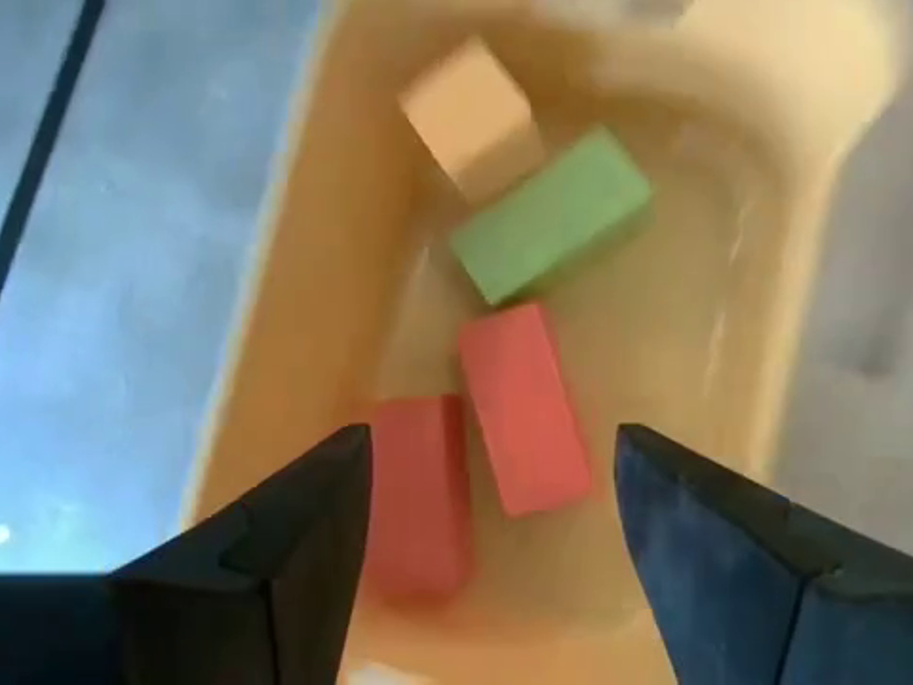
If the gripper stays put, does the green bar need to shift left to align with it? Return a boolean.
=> true
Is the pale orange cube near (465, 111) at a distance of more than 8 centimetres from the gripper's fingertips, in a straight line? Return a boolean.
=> true
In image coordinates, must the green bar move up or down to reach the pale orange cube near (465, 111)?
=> up
